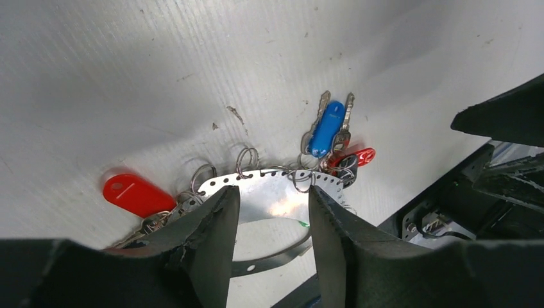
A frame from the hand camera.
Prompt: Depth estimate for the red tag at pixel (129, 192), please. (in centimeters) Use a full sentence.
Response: From the viewpoint of this photo, the red tag at pixel (129, 192) is 16.9 centimeters away.

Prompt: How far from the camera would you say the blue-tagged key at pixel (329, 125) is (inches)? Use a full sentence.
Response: The z-distance from the camera to the blue-tagged key at pixel (329, 125) is 8.9 inches.

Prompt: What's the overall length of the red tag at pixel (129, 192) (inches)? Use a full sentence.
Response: The physical length of the red tag at pixel (129, 192) comes to roughly 1.7 inches.

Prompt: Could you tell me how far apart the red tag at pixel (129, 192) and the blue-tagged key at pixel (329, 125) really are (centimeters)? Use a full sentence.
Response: The 3D distance between the red tag at pixel (129, 192) and the blue-tagged key at pixel (329, 125) comes to 15.2 centimeters.

